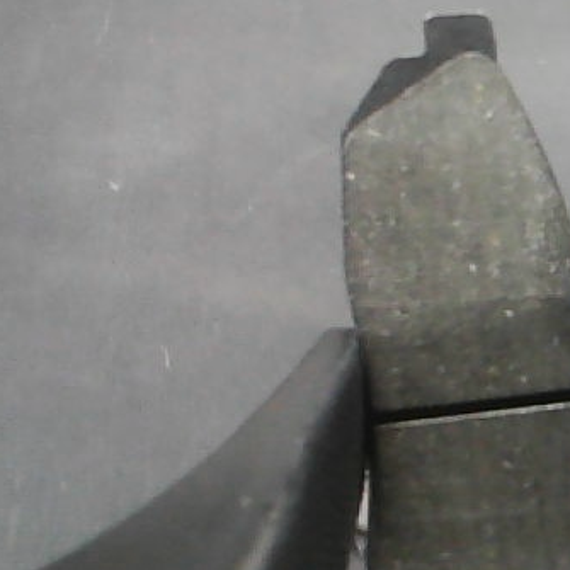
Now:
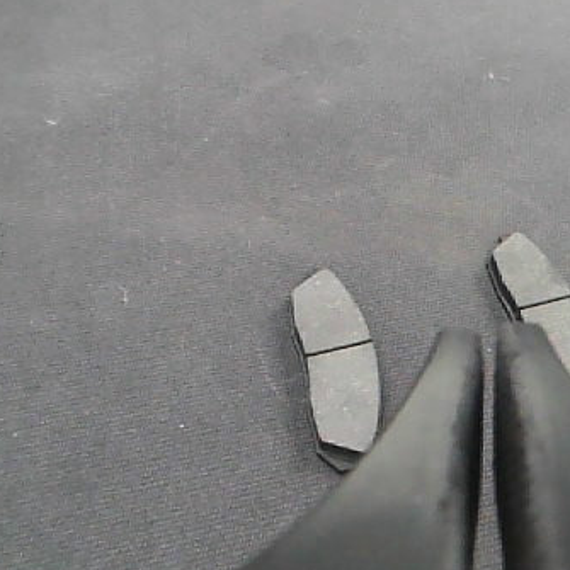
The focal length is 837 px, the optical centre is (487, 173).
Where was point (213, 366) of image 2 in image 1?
hidden
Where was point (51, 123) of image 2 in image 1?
[115, 187]
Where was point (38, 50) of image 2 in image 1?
[108, 115]
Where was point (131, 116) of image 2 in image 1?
[186, 183]
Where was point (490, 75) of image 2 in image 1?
hidden
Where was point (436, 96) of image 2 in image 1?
hidden
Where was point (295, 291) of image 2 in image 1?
hidden
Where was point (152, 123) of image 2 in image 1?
[203, 191]
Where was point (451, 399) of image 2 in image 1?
on the gripper
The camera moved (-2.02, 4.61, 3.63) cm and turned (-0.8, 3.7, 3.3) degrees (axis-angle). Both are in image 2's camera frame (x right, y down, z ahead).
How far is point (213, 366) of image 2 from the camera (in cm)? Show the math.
In image 1: hidden, so can't triangulate
Estimated depth ≈ 40.3 cm
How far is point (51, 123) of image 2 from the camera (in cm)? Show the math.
In image 1: (115, 187)
Lens distortion: small
Without the rotation = (115, 187) rotated by (0.8, -3.7, -3.3) degrees = (50, 199)
Parallax in y = 199 - 123 = 76 px
Pixels from centre = 199 - 173 = 26 px
Depth = (focal length × move down - pixels from centre × move ahead) / parallax = (837 × 4.61 - 26 × 3.63) / 76 = (3858.57 - 94.38) / 76 = 3764.19 / 76 = 49.5 cm
